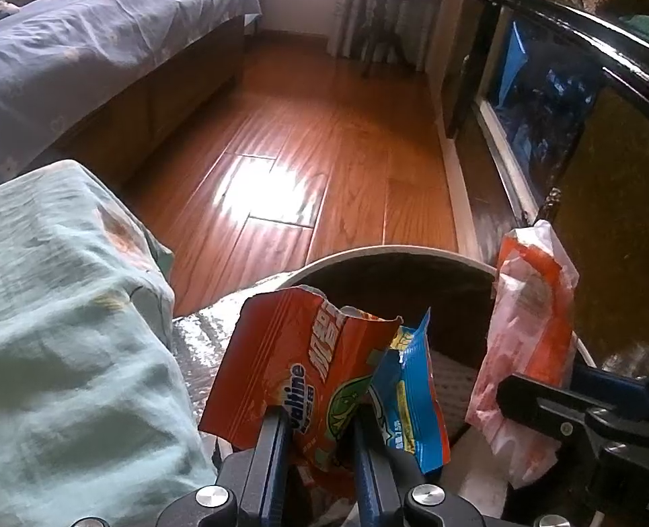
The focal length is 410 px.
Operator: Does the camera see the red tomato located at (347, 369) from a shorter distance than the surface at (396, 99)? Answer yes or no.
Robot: not found
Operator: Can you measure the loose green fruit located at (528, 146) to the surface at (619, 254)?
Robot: not in frame
Operator: i need the depth for the surface at (444, 154)
Robot: 1.350 meters
Operator: Seen from the camera, which is farther off, the surface at (222, 74) or the small blue packet?
Robot: the surface at (222, 74)
Operator: Point to an orange-red snack wrapper.
Robot: (307, 370)
Operator: The surface at (35, 320) — depth?
Robot: 0.153 meters
Operator: In terms of depth, which comes first from the camera: the surface at (417, 170) or the open trash bin located at (385, 259)?
Robot: the open trash bin located at (385, 259)
